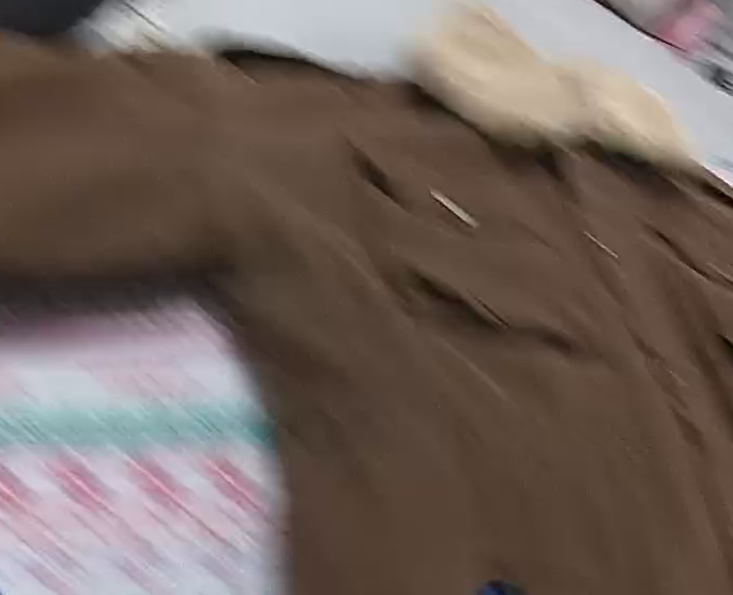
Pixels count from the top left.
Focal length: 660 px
1. Guess how far the spot at pixel (692, 197) is from the lens. (in centimetres) Number only.
55.6
2. If I'm looking through this camera, how far away is the spot at pixel (142, 280), in centimetres? Number only.
27.1
3. Tell me how far into the scene the spot at pixel (634, 335) sits, measured from the camera. (in centimetres) Number only.
37.4
4. Does the camera see the spot at pixel (317, 333) at a greater distance than the spot at pixel (287, 170)? (yes/no)
no
5. Please compute the straight-line distance between the spot at pixel (692, 197) and the spot at pixel (142, 280). (in centimetres) Number only.
49.9
6. What's the camera depth reading for the spot at pixel (455, 372), in centimetres? Number only.
27.5
